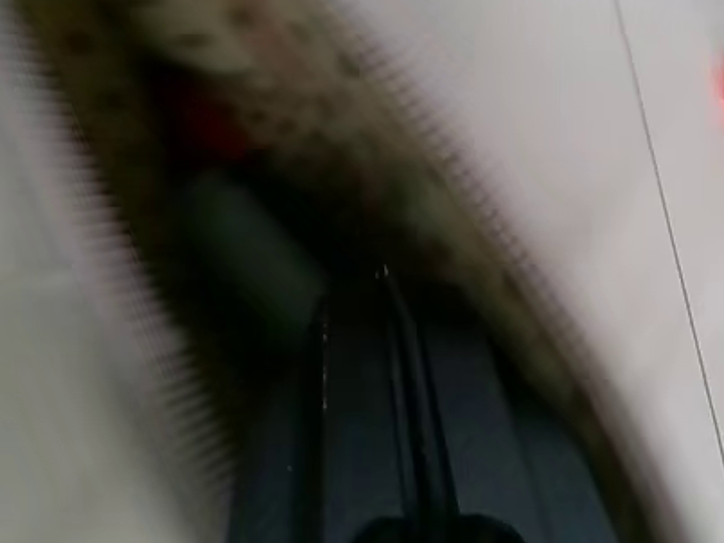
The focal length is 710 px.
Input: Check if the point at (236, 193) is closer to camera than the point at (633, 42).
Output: yes
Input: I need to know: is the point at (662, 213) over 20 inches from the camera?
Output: no
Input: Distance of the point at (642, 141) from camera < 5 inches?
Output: no
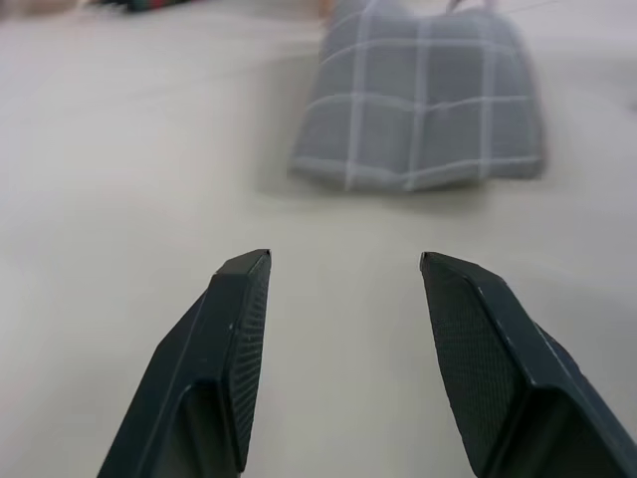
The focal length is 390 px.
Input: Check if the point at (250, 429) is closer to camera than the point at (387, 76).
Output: yes
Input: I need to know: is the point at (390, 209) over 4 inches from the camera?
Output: yes
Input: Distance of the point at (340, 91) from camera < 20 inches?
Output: yes
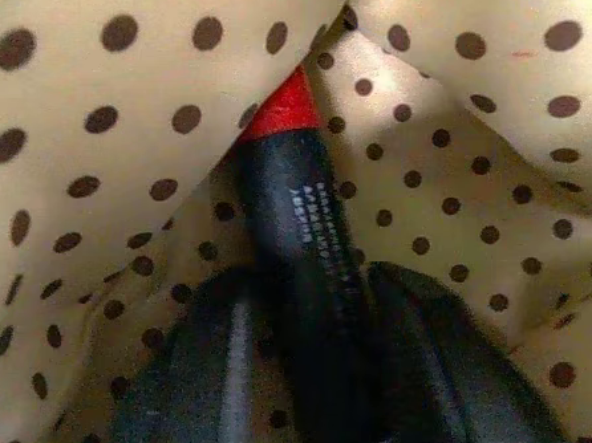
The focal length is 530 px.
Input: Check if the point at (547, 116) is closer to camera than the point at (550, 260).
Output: yes
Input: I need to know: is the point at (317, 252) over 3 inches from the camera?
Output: yes
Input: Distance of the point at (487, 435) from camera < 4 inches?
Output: yes
